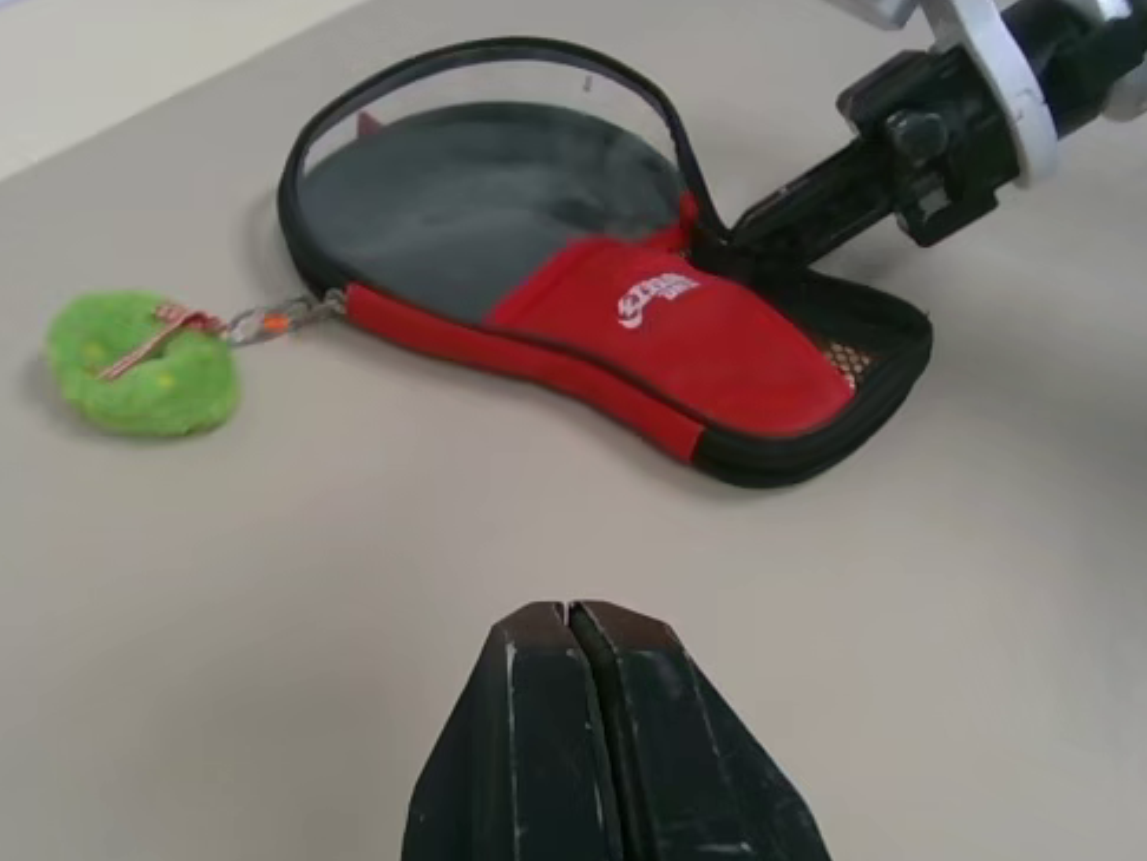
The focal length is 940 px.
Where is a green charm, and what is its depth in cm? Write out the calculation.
Pixel: (178, 390)
Edge pixels: (48, 363), (232, 363)
Span in pixels = 232 - 48 = 184 px
True span: about 6.2 cm
Distance = focal length * true span / span in pixels = 940 * 6.2 / 184 = 31.7 cm
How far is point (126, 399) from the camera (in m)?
0.307
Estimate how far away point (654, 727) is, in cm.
7.0
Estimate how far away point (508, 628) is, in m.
0.084
